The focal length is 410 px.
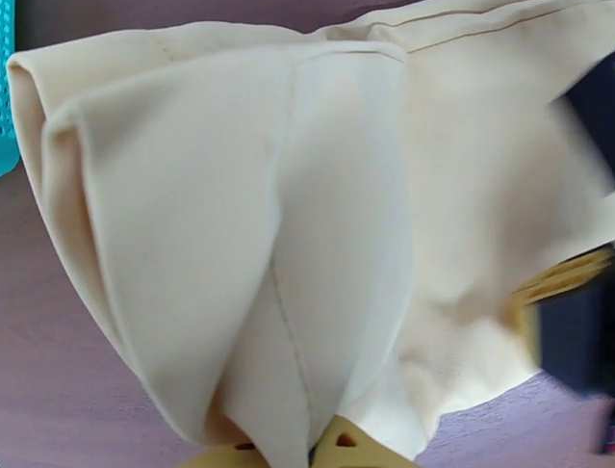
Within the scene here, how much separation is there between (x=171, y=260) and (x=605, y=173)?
5.33 inches

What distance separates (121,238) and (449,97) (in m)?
0.184

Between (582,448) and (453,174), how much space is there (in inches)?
10.06

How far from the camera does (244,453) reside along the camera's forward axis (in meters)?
0.067

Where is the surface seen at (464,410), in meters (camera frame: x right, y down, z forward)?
(0.102, 0.114, 0.230)

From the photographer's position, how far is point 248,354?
0.071m

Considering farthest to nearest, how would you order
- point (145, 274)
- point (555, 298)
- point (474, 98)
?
point (474, 98)
point (555, 298)
point (145, 274)

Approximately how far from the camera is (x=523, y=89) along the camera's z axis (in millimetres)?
184

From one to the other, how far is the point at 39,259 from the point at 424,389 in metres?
0.267

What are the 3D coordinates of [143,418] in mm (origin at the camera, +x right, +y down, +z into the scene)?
(-116, 131, 249)

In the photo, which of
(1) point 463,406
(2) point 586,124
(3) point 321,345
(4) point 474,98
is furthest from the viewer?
(1) point 463,406

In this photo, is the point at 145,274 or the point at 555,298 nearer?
the point at 145,274

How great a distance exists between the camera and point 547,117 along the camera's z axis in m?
0.186

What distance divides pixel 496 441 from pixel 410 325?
12.7cm

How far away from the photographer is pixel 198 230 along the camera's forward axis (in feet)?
0.216

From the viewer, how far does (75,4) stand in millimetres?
213

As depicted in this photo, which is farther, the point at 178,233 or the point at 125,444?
the point at 125,444

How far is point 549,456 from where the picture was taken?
232 mm

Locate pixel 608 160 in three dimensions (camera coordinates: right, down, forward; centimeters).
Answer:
(10.3, -2.5, 10.6)

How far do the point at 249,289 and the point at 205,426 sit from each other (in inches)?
1.07

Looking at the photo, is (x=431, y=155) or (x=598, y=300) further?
(x=431, y=155)

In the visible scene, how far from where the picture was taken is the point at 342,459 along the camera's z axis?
0.219ft

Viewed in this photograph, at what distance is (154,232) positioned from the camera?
0.061 m
